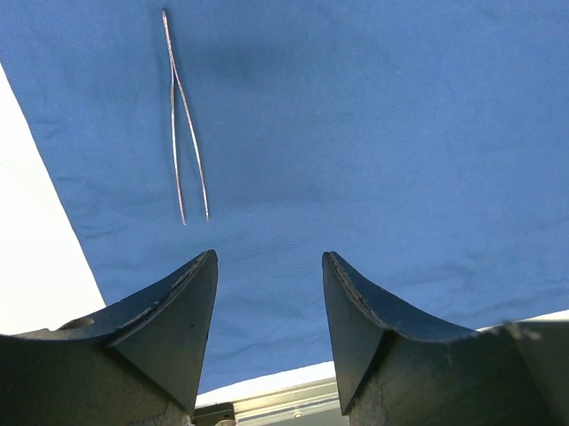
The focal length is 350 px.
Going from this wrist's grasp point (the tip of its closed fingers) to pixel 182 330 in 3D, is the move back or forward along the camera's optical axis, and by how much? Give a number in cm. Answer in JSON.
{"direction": "back", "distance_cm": 5.1}

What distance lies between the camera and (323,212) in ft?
0.934

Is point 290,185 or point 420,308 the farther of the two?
point 420,308

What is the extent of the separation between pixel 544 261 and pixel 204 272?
1.430 ft

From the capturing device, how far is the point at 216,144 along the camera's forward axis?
0.756 feet

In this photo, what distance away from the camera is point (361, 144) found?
258mm

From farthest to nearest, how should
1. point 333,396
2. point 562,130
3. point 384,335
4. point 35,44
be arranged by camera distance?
point 333,396, point 562,130, point 35,44, point 384,335

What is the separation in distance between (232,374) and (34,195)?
0.276 metres

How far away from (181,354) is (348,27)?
0.202 metres

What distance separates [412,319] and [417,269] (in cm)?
30.1

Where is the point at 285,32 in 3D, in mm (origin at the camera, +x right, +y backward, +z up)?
(2, -203, 108)

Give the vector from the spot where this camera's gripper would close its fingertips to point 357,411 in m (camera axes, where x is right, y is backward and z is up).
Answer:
(0.023, 0.065, -0.030)

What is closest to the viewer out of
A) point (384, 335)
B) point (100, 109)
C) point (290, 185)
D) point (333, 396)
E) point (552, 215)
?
point (384, 335)

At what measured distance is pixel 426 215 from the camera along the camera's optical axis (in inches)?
12.38

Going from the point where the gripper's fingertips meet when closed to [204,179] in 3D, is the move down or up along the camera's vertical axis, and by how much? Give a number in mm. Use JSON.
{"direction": "up", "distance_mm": 43}

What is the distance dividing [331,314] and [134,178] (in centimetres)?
16.5

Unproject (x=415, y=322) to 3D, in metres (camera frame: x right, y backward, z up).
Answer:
(0.028, -0.074, -0.023)

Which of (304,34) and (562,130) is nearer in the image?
(304,34)

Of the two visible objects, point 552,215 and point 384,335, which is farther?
point 552,215

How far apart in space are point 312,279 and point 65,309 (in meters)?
0.209

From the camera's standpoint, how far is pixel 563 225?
1.219 ft

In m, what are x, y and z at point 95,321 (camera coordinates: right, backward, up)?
(-0.040, -0.075, -0.023)

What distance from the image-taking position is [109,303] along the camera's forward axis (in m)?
0.284

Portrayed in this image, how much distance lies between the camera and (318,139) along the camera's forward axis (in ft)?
0.811

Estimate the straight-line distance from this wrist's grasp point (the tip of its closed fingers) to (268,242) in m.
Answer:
0.139

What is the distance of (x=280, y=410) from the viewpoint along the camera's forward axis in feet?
1.574

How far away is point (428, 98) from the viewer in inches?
9.80
